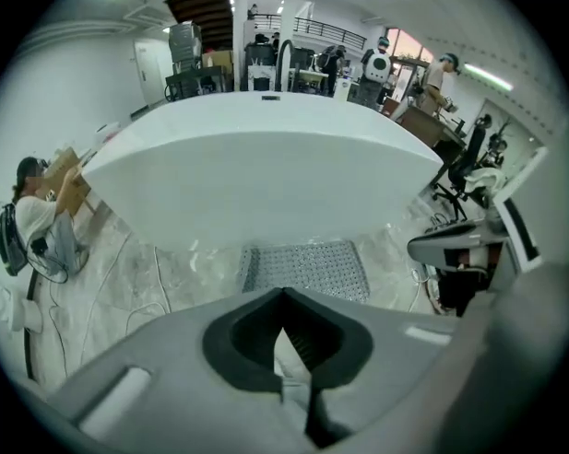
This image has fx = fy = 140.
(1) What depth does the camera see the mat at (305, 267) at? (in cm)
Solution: 66 centimetres.
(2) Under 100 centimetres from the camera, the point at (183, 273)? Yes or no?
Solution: Yes.
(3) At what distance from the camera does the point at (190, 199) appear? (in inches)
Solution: 14 inches.
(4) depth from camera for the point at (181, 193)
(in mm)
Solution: 342 millimetres.
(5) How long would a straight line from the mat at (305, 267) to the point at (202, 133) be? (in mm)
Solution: 648 millimetres.
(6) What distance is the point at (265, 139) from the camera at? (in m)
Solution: 0.27 metres.
